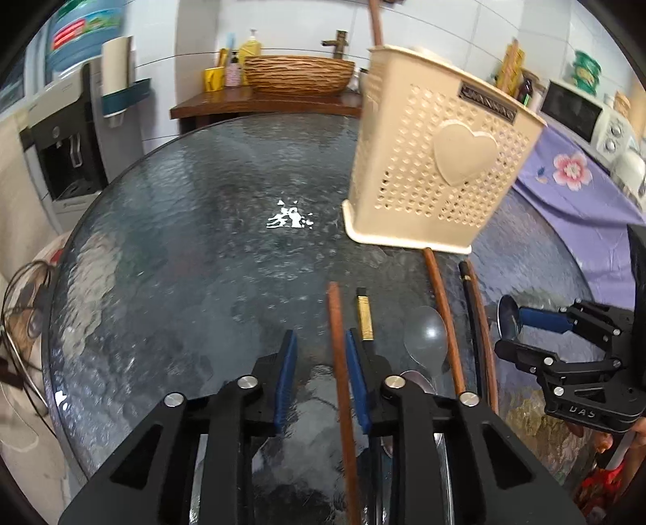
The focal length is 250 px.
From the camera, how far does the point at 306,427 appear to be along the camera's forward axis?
4.45 inches

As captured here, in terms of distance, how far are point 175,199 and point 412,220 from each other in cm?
23.6

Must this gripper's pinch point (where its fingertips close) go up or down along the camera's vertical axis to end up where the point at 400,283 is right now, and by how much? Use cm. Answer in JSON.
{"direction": "up", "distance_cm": 2.5}

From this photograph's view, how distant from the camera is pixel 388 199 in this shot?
18.0 cm

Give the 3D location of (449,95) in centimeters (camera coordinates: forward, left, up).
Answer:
(10.8, -7.7, 10.8)

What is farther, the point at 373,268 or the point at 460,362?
the point at 373,268

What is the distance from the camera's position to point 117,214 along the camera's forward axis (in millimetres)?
201

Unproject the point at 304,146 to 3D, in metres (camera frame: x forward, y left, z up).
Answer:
(0.344, 0.028, 0.191)

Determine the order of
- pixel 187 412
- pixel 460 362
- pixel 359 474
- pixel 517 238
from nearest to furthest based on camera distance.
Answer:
pixel 187 412 → pixel 359 474 → pixel 460 362 → pixel 517 238

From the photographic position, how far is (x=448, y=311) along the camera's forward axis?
6.47 inches

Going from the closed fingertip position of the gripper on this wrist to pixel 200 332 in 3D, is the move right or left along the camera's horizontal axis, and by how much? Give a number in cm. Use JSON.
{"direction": "left", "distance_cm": 7.7}

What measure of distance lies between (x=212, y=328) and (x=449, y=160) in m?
0.20

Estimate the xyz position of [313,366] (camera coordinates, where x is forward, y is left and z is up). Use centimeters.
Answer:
(13.7, 0.5, -5.5)

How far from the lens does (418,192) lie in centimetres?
17.2

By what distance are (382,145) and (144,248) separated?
207mm

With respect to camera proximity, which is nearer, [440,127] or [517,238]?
[440,127]

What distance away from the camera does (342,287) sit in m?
0.18

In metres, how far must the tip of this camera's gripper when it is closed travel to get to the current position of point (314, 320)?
0.03

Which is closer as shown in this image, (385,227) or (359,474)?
(359,474)

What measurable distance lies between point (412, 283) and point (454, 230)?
68 mm

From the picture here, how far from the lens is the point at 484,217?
0.19 meters

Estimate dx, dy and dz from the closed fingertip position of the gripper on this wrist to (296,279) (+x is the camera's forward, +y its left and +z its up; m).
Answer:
(0.046, 0.019, 0.029)

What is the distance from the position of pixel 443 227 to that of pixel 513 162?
3.48 inches

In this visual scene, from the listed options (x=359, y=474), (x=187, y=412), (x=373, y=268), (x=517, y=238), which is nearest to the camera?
(x=187, y=412)

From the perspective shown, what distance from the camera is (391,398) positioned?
0.230 feet

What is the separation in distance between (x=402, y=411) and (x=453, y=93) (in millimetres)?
167

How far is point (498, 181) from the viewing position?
0.509 ft
